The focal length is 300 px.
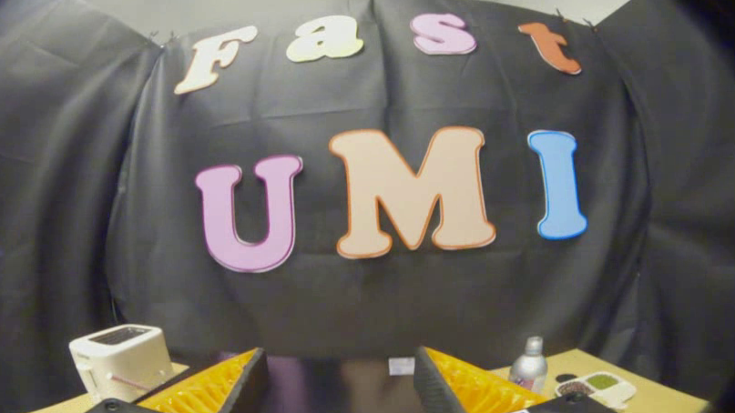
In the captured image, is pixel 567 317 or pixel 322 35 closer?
pixel 567 317

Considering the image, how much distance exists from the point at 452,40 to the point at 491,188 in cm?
52.5

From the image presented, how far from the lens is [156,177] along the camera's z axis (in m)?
0.71

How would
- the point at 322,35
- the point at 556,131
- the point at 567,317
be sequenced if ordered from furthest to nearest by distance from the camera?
the point at 322,35, the point at 556,131, the point at 567,317

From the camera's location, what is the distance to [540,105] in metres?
0.66

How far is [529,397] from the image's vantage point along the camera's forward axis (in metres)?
0.07

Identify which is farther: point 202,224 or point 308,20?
point 308,20

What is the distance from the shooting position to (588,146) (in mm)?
638

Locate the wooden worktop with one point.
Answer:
(668,409)

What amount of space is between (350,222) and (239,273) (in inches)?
11.91

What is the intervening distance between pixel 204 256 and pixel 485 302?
0.69 meters

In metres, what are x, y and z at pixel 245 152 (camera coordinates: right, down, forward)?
(-0.302, -0.162, 0.694)

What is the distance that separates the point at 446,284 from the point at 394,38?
763 millimetres

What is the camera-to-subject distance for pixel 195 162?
708 mm

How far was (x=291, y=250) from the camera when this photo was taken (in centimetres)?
64.1

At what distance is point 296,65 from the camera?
0.74m

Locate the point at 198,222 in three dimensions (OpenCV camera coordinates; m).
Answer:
(-0.433, 0.038, 0.678)

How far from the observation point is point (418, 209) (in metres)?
0.63
